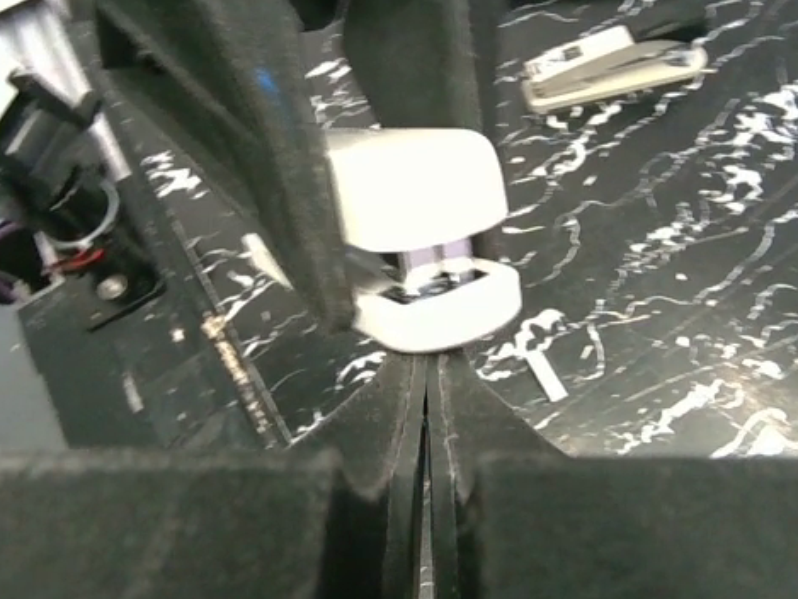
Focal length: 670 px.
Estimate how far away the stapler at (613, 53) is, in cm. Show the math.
True span ≈ 5.6 cm
Edge pixels: (608, 30), (624, 94)
Span in the image = √((624 - 608)² + (94 - 30)²) = 66 px
Distance from the camera = focal length × true span / span in the image = 670 × 5.6 / 66 = 56.8 cm
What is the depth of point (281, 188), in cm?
11.8
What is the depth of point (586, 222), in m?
0.503
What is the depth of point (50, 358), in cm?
50.0
